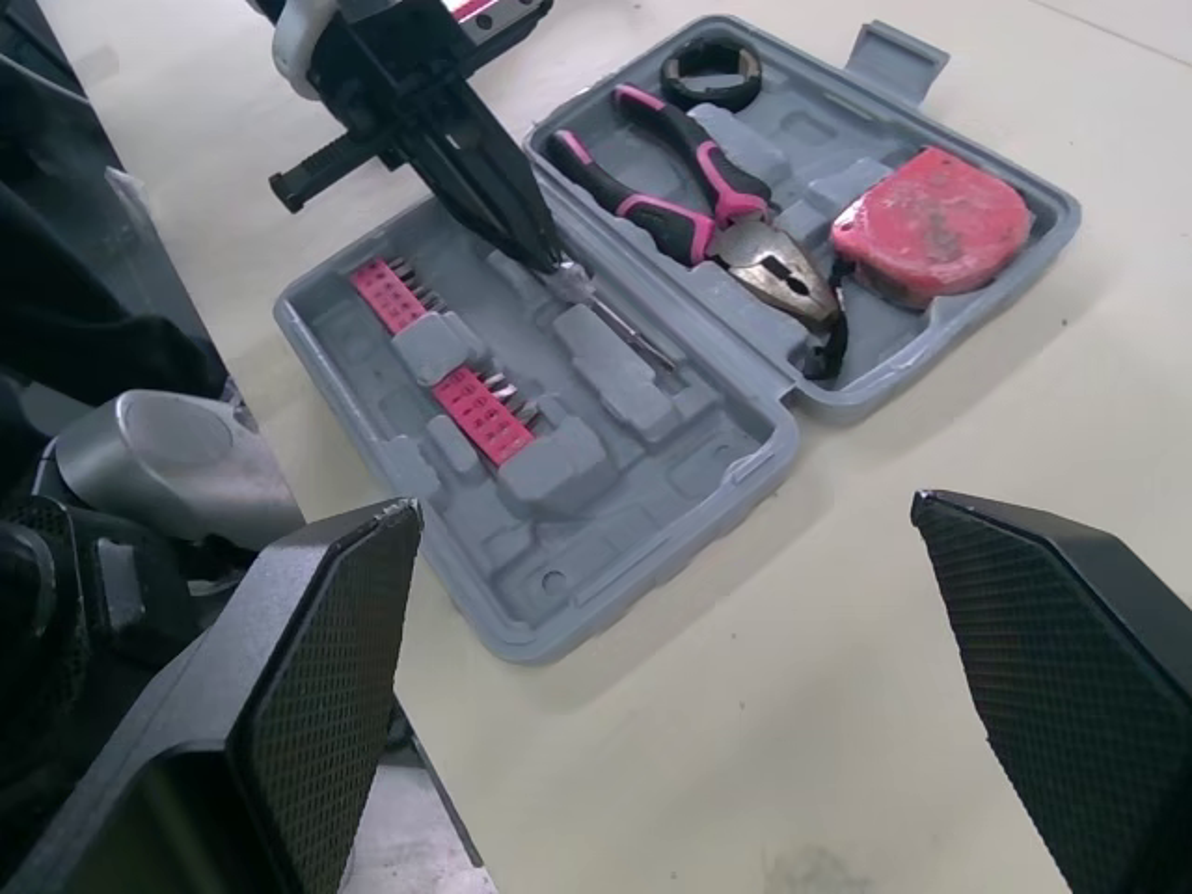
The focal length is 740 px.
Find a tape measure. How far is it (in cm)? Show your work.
Pixel: (926, 202)
Endpoints: (868, 285), (998, 179)
Size in the image = √((998 − 868)² + (285 − 179)²) = 168 px
Actual size ≈ 5.9 cm
Distance = focal length × actual size ÷ size in the image = 740 × 5.9 ÷ 168 = 26.0 cm
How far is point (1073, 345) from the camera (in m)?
0.250
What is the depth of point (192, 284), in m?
0.357
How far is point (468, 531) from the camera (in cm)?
24.8
